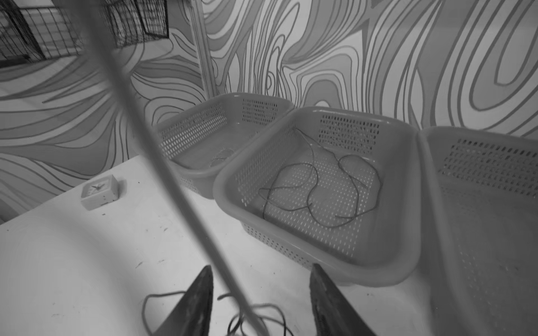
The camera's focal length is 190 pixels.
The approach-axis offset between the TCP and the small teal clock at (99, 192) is 27.4 centimetres.
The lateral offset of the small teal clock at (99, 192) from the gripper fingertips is 33.0 centimetres to the left.
